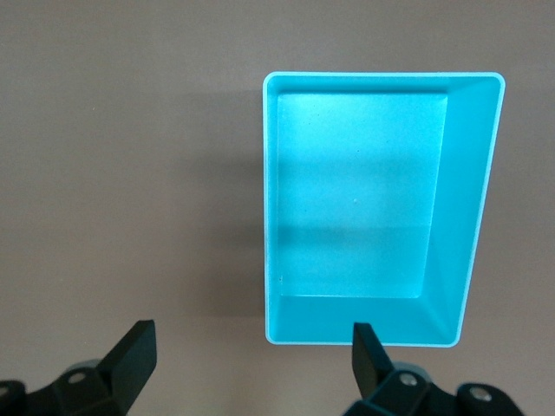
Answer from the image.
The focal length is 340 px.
- need to line up on the box located at (465, 217), how much each way
Tell me briefly.
- The move is 0.230 m to the right and 0.024 m up.
- How far does the camera sit from the box located at (465, 217)? Tell me briefly.
- 0.391 m.
